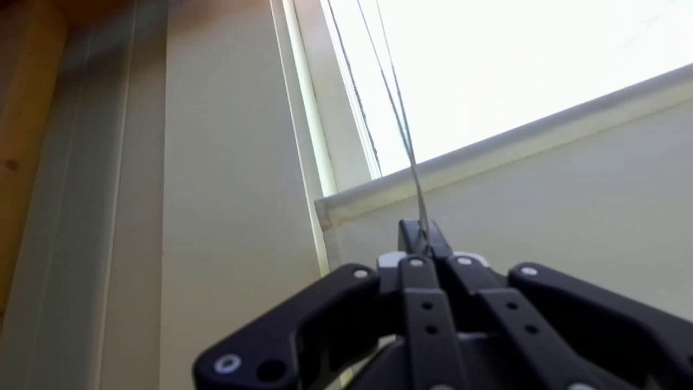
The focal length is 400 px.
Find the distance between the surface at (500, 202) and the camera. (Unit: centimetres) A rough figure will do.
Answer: Around 27 centimetres.
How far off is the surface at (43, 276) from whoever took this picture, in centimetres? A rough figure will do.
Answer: It's roughly 41 centimetres from the lens.
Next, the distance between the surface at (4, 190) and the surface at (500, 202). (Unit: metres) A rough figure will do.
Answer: Roughly 0.40 metres in a straight line.
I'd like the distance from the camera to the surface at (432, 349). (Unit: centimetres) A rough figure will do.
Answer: Close to 8 centimetres.
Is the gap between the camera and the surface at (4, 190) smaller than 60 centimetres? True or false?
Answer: True.
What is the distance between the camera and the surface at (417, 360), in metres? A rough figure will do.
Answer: Depth: 0.08 metres.
